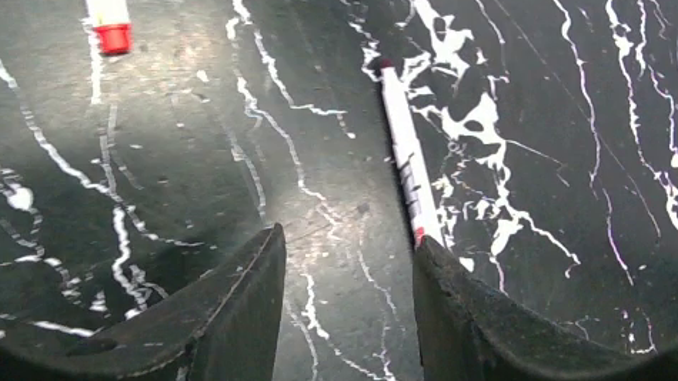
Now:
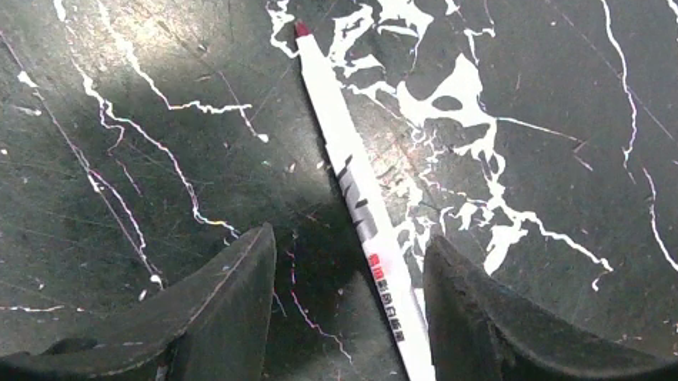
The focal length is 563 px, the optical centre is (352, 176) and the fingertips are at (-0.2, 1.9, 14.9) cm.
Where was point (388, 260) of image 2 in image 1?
[428, 233]
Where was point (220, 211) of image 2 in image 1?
[318, 185]
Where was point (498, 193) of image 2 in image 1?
[504, 195]
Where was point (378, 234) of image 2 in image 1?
[423, 214]
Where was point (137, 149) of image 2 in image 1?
[267, 133]
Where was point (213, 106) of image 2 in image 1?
[320, 109]
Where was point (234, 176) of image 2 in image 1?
[330, 160]
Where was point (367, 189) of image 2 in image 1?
[420, 178]
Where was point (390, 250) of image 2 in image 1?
[431, 226]
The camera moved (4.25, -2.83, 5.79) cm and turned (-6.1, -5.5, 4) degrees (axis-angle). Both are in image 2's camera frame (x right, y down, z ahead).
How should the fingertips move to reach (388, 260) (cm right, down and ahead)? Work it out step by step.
In image 1: (428, 233)
Lens distortion: small
Without the rotation = (428, 233) rotated by (6.1, 5.5, -4) degrees = (485, 166)
Disparity in x = 485 − 388 = 97 px
Pixels from centre = 485 − 352 = 133 px
Depth = (focal length × move right − pixels from centre × move ahead) ÷ disparity = (563 × 4.25 − 133 × 5.79) ÷ 97 = (2392.75 − 770.07) ÷ 97 = 1622.68 ÷ 97 = 16.7 cm
Right of the camera = (x − centre x) × depth ÷ focal length = (388 − 352) × 16.7 ÷ 563 = 1.1 cm
Down from the camera = (y − centre y) × depth ÷ focal length = (260 − 176) × 16.7 ÷ 563 = 2.5 cm
From the fingertips = (right, down, depth) − fingertips = (1.1, 2.5, 16.7) − (-0.2, 1.9, 14.9) = (1.3, 0.6, 1.8) cm
Would closing now pinch that exact spot? maybe
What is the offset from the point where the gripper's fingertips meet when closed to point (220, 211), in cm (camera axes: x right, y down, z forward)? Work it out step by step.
In image 1: (318, 185)
Lens distortion: small
Without the rotation = (318, 185) rotated by (6.1, 5.5, -4) degrees = (371, 125)
Disparity in x = 371 − 220 = 151 px
Pixels from centre = 371 − 352 = 19 px
Depth = (focal length × move right − pixels from centre × move ahead) ÷ disparity = (563 × 4.25 − 19 × 5.79) ÷ 151 = (2392.75 − 110.01) ÷ 151 = 2282.74 ÷ 151 = 15.1 cm
Right of the camera = (x − centre x) × depth ÷ focal length = (220 − 352) × 15.1 ÷ 563 = -3.5 cm
Down from the camera = (y − centre y) × depth ÷ focal length = (211 − 176) × 15.1 ÷ 563 = 0.9 cm
From the fingertips = (right, down, depth) − fingertips = (-3.5, 0.9, 15.1) − (-0.2, 1.9, 14.9) = (-3.3, -1.0, 0.2) cm
Would closing now pinch that exact spot? maybe
